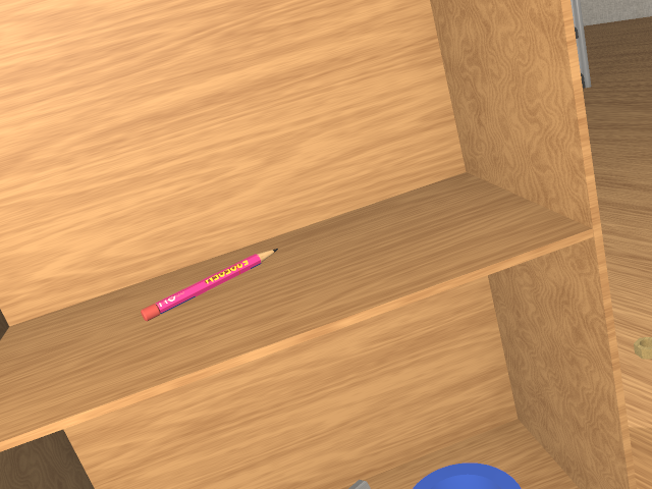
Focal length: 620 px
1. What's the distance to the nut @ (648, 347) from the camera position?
720 mm
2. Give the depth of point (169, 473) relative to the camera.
618 mm
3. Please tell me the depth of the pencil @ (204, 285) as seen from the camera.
485 mm
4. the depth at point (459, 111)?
552 mm
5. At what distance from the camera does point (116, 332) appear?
464 mm
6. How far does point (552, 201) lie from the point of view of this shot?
440 mm
